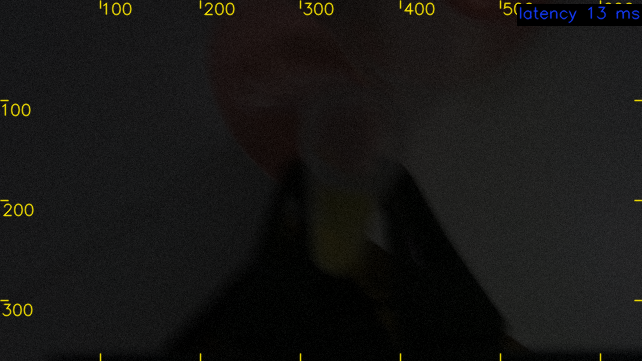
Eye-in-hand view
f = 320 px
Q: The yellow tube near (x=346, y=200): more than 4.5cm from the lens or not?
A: yes
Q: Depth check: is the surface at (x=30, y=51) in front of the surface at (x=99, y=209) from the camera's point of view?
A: yes
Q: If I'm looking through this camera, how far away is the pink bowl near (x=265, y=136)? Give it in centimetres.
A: Looks like 29.5cm.
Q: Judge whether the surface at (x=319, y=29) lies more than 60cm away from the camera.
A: no
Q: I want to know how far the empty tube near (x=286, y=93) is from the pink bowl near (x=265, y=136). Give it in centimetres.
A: Roughly 4.7cm.
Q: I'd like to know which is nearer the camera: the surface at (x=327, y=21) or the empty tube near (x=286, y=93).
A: The closer one is the surface at (x=327, y=21).
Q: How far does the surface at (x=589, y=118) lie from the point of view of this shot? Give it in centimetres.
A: Estimated at 19.0cm.
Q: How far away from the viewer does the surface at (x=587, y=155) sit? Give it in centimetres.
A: The depth is 20.1cm.
